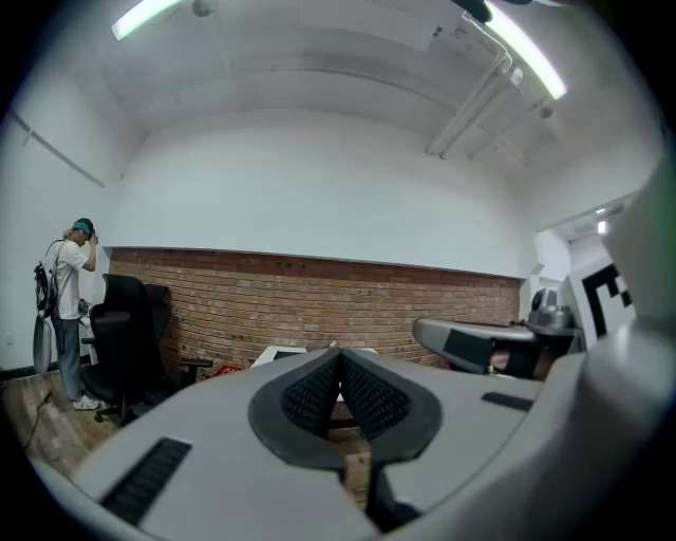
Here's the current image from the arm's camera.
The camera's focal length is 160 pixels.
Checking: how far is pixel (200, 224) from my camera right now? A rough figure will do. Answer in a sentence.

Along the camera's viewing axis, pixel (200, 224) is 1008 millimeters out.

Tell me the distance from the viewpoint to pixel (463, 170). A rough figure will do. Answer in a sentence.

Pixel (463, 170) is at a depth of 1553 millimeters.

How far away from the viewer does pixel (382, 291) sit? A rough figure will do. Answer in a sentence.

Seen from the camera, pixel (382, 291) lies at a depth of 1297 millimeters.

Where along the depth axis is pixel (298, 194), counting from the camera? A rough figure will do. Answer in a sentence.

From where the picture was taken, pixel (298, 194) is about 1157 millimeters away.

